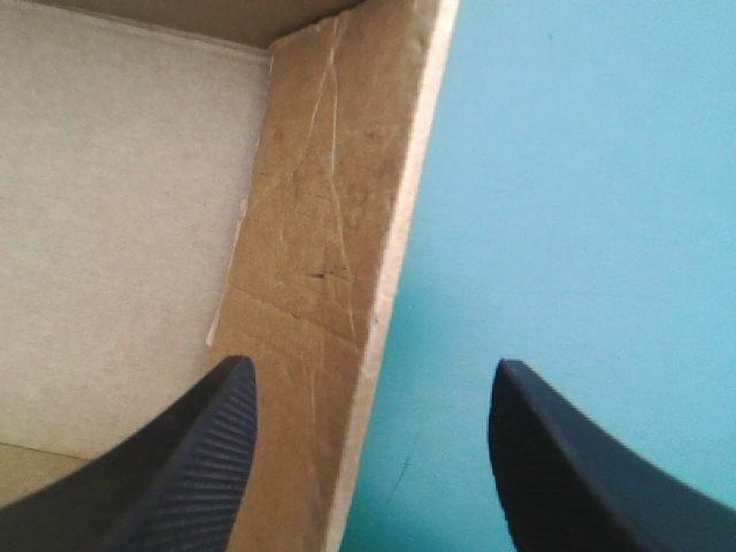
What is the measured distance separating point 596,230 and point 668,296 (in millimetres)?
41

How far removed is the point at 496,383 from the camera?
0.382 ft

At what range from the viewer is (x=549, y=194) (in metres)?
0.24

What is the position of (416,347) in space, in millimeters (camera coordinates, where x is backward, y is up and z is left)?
(-237, -41, -21)

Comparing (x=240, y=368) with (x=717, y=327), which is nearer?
(x=240, y=368)

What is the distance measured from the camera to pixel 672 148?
236 millimetres

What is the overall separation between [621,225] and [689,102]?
5.7 cm

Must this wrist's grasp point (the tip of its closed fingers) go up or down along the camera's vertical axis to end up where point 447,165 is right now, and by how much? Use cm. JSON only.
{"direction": "up", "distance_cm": 6.7}

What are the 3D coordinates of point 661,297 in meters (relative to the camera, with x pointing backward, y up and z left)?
(-0.239, -0.020, -0.123)

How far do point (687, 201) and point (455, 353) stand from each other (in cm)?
11.4

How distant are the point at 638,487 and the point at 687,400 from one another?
196mm

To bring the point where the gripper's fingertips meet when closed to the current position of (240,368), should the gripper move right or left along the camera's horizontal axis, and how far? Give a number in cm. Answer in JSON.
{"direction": "left", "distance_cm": 2.6}

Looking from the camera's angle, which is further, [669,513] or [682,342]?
[682,342]

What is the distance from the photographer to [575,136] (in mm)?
235

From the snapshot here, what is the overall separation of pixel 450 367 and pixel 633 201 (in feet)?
0.34

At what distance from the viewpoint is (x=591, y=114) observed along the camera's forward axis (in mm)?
234

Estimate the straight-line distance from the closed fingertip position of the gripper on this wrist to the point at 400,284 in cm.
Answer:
11.6

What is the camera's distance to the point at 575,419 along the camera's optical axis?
3.70 inches

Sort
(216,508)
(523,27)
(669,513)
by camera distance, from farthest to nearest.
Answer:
(523,27) > (216,508) > (669,513)

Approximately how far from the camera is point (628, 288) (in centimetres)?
23.8

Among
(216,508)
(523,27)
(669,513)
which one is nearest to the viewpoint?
(669,513)

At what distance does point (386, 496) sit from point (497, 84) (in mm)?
176

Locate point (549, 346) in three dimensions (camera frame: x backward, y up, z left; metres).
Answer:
(-0.239, -0.041, -0.076)

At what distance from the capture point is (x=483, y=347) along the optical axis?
23.8 cm

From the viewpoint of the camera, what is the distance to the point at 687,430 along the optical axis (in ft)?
0.79

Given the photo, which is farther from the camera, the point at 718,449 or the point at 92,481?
the point at 718,449

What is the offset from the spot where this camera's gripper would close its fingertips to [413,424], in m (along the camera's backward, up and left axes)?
(-0.116, -0.041, -0.018)
